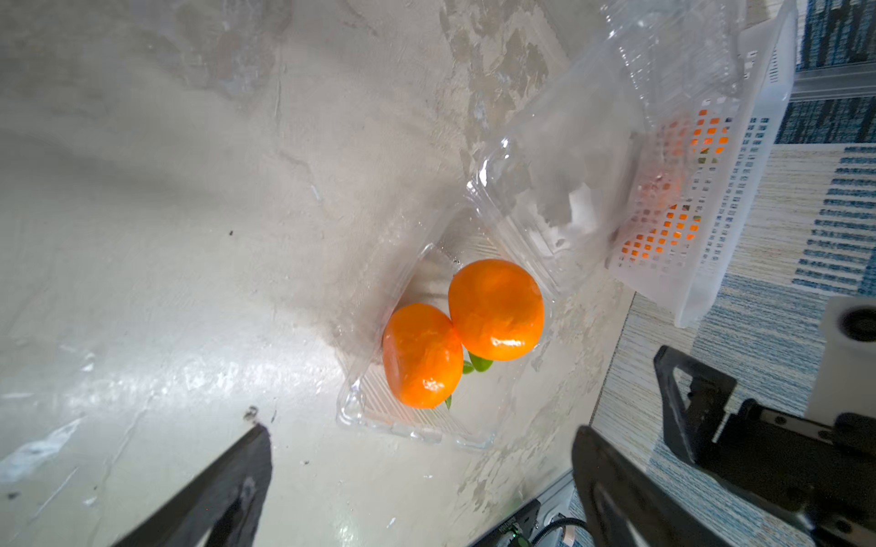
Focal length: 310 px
Measured from the fingertips, the white basket at (673, 260) is 43 cm away.
Only counting the approach direction, the orange at (497, 304) is forward of the fingertip plane by 9 cm.
Centering the tool tip on the orange at (497, 304) calls for a sideways translation of 4 cm to the right.
